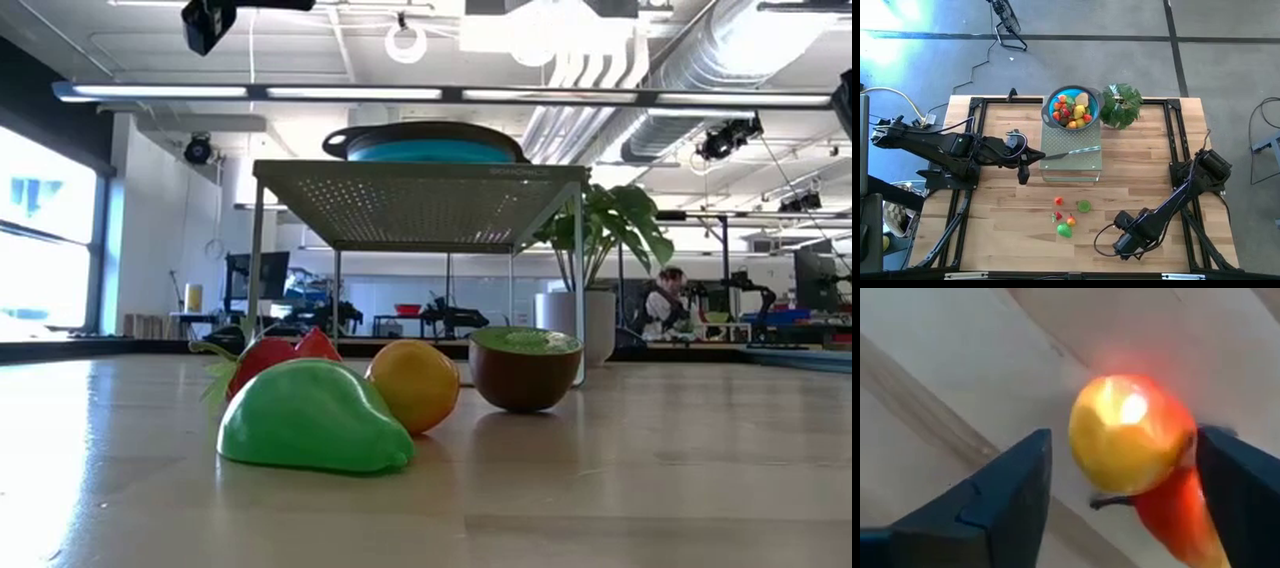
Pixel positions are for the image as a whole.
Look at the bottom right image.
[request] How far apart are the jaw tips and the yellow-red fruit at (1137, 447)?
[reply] It's 16 millimeters.
